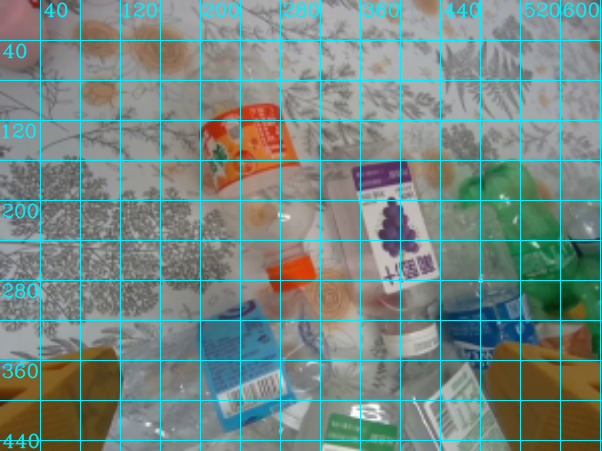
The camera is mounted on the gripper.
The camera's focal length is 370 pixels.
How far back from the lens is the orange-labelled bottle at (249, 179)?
Roughly 21.7 centimeters.
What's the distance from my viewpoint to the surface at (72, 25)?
Depth: 24.6 centimeters.
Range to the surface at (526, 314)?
The surface at (526, 314) sits about 27.4 centimeters away.
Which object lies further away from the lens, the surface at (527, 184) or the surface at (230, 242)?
That would be the surface at (527, 184).
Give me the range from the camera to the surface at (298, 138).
29.9 centimeters, roughly.
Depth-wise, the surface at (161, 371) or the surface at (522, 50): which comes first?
The surface at (161, 371) is the nearer one.
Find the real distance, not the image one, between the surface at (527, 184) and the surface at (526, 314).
Looks like 11.5 centimeters.
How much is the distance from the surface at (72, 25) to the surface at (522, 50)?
That's roughly 48.0 centimeters.
